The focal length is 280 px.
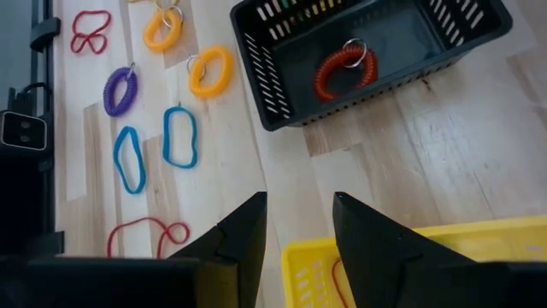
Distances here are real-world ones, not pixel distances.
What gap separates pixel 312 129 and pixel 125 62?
0.255 meters

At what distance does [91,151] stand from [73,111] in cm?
7.0

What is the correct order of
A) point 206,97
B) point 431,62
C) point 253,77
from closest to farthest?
point 431,62, point 253,77, point 206,97

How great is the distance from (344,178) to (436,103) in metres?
0.088

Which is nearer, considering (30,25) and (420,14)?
(420,14)

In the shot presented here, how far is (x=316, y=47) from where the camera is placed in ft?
0.814

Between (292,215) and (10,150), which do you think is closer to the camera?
(292,215)

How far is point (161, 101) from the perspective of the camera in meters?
0.304

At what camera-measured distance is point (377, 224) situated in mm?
75

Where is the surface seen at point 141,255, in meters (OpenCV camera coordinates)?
(-0.134, 0.100, 0.277)

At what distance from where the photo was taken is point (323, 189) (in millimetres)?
226

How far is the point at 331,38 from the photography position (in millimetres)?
245

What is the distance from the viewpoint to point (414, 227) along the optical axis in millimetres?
198

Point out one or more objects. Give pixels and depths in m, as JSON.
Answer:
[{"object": "yellow bin", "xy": [314, 272], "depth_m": 0.196}]

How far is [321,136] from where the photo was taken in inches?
9.20

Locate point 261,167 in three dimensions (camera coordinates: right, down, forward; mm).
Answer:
(-11, 10, 248)

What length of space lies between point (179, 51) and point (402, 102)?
0.783 feet

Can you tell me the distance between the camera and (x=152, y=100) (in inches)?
12.19
